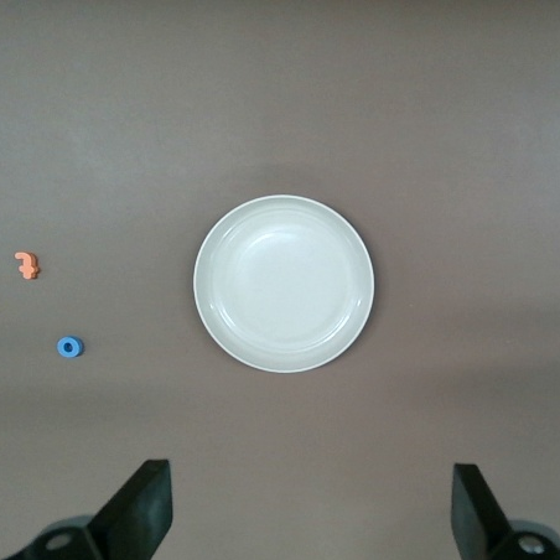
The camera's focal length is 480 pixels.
30 cm wide hole, the beige plate near <284, 284> pass or not
Yes or no? -> yes
Depth estimate for the beige plate near <284, 284>, please. [centimeters] No need to be exact. -> 55
